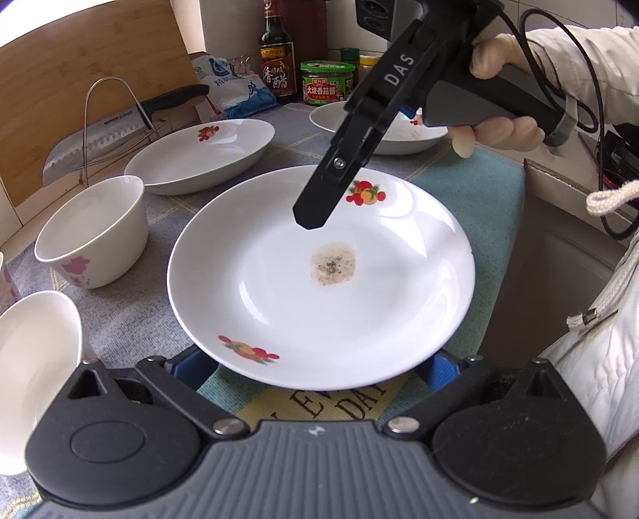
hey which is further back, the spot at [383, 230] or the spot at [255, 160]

The spot at [255, 160]

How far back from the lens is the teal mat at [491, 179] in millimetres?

290 mm

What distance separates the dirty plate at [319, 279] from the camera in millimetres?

181 mm

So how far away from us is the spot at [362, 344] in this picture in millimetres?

149 mm

